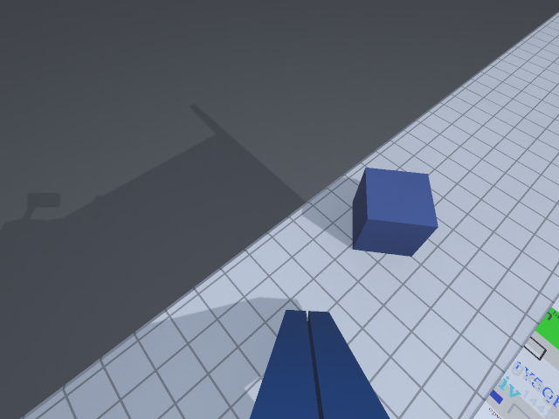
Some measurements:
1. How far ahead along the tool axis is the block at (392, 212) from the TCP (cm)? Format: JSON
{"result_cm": 1.3}
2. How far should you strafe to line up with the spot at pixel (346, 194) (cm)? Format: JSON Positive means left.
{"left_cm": -2.3}
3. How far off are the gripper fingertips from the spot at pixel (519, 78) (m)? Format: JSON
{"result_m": 0.229}
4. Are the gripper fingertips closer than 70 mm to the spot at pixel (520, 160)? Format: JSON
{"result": false}
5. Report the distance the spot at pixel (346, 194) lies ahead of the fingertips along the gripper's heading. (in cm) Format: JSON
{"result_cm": 5.1}
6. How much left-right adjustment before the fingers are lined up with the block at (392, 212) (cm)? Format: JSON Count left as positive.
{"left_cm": -3.3}
